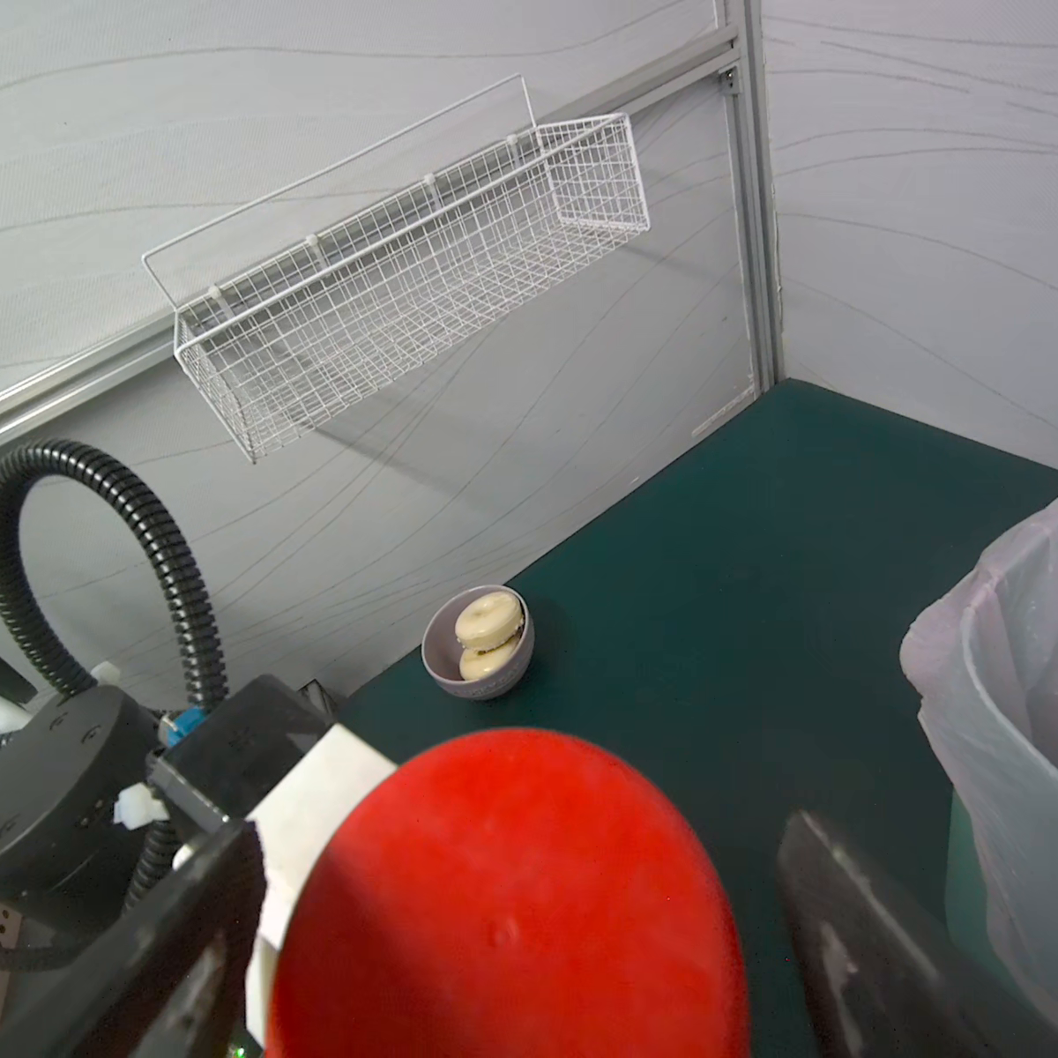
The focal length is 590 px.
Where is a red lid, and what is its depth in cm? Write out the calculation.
Location: (514, 905)
Edges: (301, 893), (724, 893)
Span in the image = 724 - 301 = 423 px
Real span ≈ 6.1 cm
Depth = focal length · real span / span in the image = 590 · 6.1 / 423 = 8.5 cm
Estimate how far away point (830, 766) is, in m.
0.463
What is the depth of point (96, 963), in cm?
6.4
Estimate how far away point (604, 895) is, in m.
0.082
